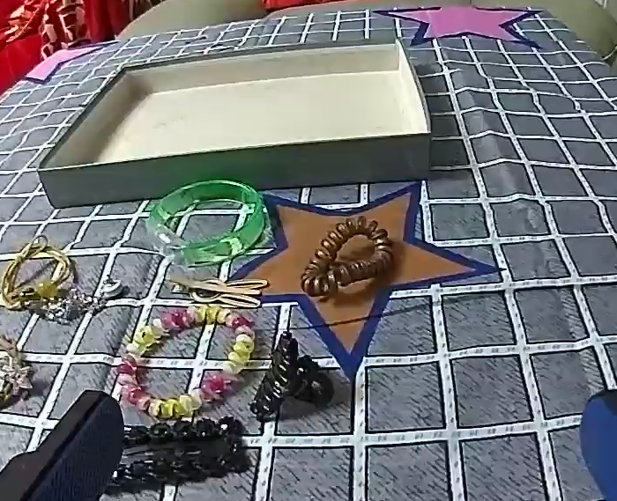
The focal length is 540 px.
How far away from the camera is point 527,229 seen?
307 millimetres

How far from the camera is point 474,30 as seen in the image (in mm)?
616

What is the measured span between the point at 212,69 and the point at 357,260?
31.4 centimetres

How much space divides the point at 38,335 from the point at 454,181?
282 mm

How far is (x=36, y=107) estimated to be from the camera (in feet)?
1.90

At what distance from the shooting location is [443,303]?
27.1cm

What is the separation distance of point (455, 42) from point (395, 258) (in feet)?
1.27

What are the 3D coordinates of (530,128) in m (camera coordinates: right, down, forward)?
(0.178, -0.098, 0.404)

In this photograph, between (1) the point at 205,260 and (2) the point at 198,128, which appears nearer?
(1) the point at 205,260

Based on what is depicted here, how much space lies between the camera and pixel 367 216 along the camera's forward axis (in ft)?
1.10

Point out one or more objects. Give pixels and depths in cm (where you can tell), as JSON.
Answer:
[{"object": "black beaded clip", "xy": [180, 454], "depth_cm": 21.7}, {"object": "yellow cord band", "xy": [39, 278]}, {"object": "empty shallow tray", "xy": [240, 164], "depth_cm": 35.7}, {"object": "green bangle", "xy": [206, 224]}, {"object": "brown coil hair tie", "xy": [349, 254]}]

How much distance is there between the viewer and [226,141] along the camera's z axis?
1.404 ft

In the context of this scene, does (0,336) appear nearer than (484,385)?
No

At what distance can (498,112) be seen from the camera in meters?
0.43

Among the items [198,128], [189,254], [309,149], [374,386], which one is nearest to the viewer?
[374,386]

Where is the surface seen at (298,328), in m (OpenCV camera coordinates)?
(-0.005, 0.039, 0.271)

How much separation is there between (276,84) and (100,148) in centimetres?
18.0

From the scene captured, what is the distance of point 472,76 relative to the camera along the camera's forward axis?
1.584ft
